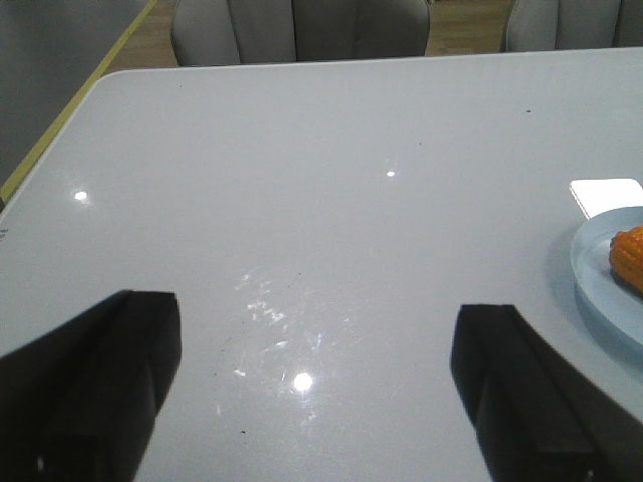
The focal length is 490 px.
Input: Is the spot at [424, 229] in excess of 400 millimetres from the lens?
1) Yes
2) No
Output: 1
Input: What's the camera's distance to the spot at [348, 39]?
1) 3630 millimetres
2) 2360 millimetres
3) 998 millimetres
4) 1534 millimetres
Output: 3
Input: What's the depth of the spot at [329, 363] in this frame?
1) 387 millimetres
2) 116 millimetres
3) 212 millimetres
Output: 1
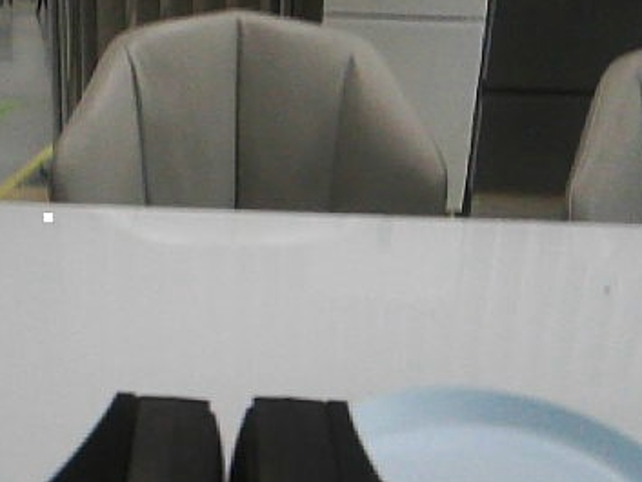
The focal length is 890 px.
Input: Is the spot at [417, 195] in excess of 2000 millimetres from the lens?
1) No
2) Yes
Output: 1
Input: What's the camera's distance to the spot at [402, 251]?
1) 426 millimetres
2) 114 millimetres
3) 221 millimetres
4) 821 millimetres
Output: 4
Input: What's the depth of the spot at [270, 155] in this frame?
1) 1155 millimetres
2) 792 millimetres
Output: 1
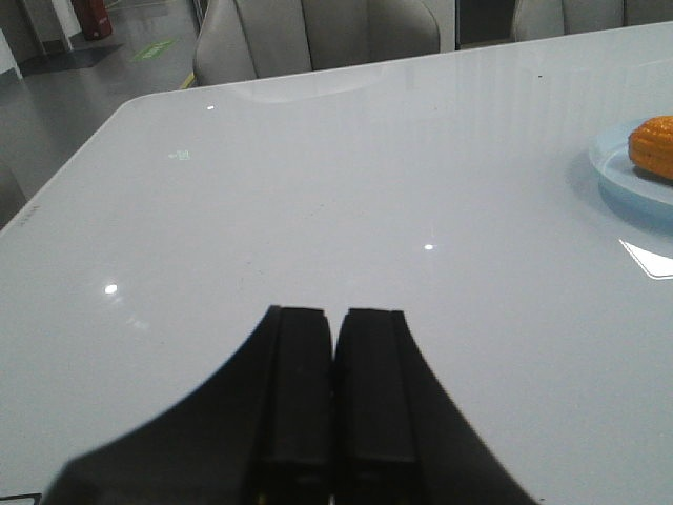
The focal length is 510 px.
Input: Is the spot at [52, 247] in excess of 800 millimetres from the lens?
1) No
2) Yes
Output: 1
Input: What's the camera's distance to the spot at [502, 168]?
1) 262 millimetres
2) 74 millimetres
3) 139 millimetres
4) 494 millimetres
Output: 4
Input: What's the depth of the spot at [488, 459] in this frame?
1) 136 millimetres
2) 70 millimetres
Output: 2
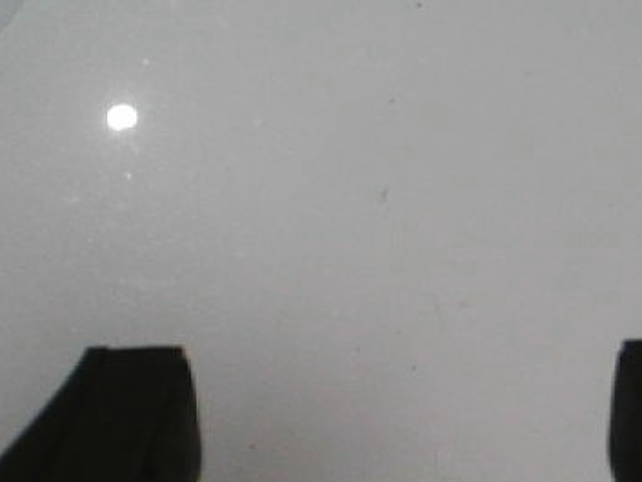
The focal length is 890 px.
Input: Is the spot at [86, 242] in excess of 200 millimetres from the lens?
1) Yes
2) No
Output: 1
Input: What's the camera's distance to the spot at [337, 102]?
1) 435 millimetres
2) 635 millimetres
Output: 1
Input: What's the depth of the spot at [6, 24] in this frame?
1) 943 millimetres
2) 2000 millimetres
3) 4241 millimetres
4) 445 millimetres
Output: 4
